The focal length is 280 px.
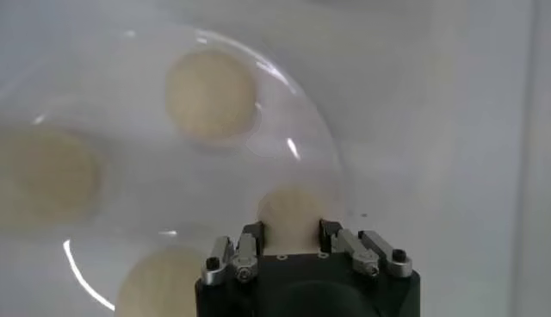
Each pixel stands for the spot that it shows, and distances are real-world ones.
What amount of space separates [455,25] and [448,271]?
0.963ft

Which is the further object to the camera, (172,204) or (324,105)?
(324,105)

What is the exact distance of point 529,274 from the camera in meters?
0.34

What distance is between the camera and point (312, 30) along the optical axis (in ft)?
0.99

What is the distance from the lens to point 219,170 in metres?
0.27

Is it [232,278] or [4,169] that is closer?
[232,278]

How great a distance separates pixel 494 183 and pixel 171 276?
37.6cm

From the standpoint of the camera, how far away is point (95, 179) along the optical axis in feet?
0.79

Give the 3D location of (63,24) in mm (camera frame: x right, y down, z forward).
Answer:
(-188, -122, 246)

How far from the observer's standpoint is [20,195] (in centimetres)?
22.1

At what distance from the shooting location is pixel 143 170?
0.25 m

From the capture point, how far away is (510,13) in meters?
0.36

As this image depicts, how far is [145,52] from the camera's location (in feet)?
0.80

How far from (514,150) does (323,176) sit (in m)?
0.26

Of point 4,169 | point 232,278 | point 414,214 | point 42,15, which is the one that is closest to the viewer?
point 232,278

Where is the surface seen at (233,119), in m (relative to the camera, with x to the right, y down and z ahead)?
(-0.042, -0.042, 0.268)

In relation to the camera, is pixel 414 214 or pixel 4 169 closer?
pixel 4 169

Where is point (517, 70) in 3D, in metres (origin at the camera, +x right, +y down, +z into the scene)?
(0.308, -0.120, 0.360)

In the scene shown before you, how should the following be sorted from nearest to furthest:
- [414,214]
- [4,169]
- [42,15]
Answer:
[4,169]
[42,15]
[414,214]

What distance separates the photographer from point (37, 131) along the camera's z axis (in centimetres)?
22.5

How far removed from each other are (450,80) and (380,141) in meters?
0.12

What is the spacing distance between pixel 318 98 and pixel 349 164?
0.08m

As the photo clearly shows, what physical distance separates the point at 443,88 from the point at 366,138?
4.79 inches
